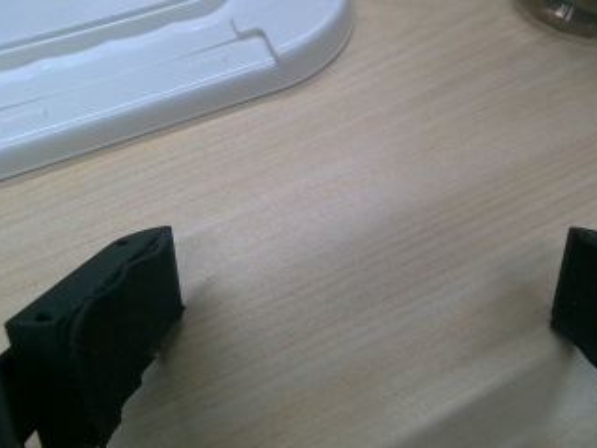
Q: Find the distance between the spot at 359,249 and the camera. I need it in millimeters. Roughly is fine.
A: The camera depth at the spot at 359,249 is 106 mm.
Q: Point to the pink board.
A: This image doesn't seem to have a pink board in it.
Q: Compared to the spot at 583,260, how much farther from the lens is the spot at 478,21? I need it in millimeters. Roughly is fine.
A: From the viewpoint, the spot at 478,21 is farther than the spot at 583,260 by approximately 66 mm.
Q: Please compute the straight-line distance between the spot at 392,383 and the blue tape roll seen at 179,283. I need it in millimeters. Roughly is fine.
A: I can't see the blue tape roll here.
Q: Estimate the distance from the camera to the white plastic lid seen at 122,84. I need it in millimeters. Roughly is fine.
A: In this image, the depth of the white plastic lid seen at 122,84 is roughly 125 mm.
